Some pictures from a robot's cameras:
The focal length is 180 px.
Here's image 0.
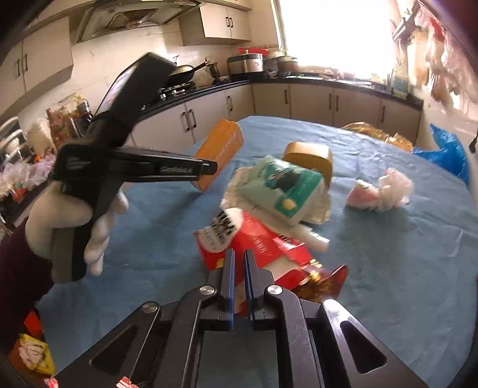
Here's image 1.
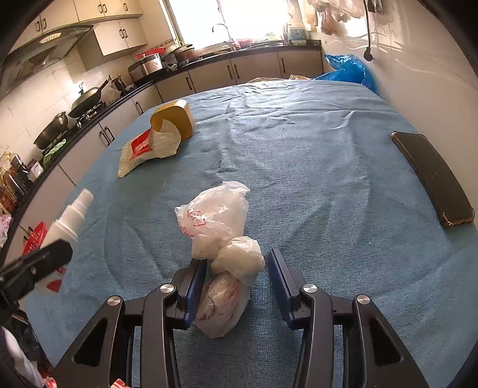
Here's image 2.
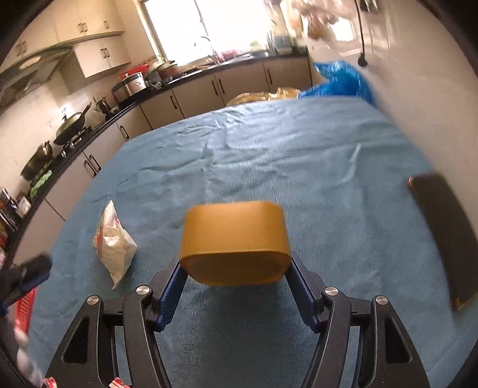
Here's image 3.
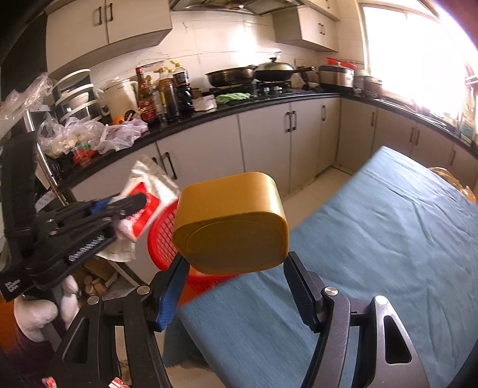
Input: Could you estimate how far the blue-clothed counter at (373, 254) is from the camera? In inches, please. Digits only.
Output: 7
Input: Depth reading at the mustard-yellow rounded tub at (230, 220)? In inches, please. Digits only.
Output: 3
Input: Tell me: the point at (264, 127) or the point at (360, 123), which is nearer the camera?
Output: point at (264, 127)
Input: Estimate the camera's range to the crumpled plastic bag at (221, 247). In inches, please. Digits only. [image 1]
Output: 4
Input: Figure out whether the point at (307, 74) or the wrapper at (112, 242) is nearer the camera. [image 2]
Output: wrapper at (112, 242)
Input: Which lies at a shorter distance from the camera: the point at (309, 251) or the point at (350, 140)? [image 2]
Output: point at (309, 251)
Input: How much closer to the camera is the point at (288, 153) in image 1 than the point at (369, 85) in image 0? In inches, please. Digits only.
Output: 28
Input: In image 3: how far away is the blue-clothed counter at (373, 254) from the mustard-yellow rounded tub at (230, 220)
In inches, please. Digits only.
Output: 9
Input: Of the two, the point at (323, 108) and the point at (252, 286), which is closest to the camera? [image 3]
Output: point at (252, 286)
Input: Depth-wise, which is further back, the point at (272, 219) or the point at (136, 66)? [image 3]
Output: point at (136, 66)
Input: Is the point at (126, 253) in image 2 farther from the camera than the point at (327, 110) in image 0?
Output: no
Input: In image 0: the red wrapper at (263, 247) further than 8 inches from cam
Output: no
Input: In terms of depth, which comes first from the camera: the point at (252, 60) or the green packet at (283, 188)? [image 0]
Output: green packet at (283, 188)
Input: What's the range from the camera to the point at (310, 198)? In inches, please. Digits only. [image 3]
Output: 54
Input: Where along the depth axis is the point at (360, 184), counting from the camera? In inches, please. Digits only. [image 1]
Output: 6
